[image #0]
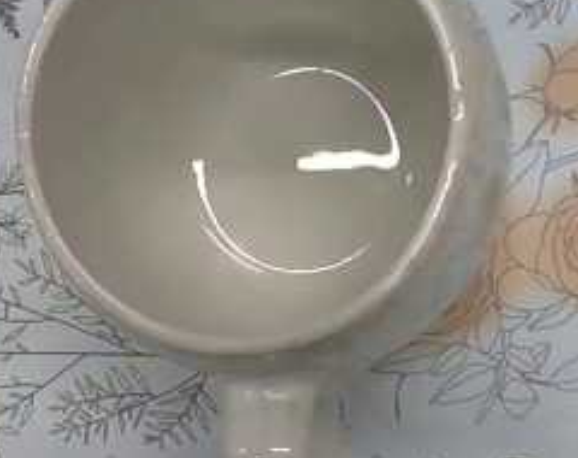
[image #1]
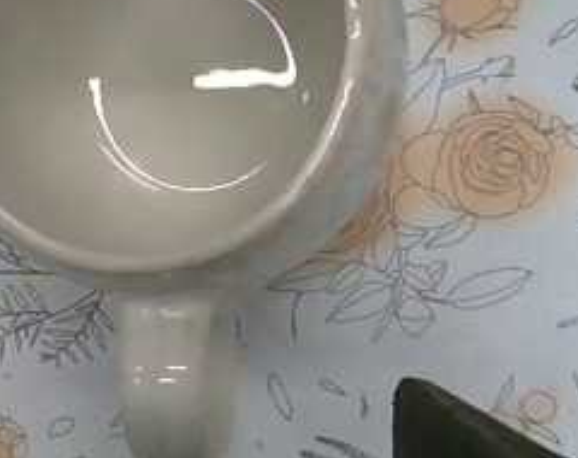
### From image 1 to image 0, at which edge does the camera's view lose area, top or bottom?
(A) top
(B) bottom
(B) bottom

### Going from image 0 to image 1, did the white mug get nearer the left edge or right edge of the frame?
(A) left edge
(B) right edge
(A) left edge

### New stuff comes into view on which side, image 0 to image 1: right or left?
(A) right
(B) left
(A) right

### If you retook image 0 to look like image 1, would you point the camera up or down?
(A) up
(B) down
(B) down

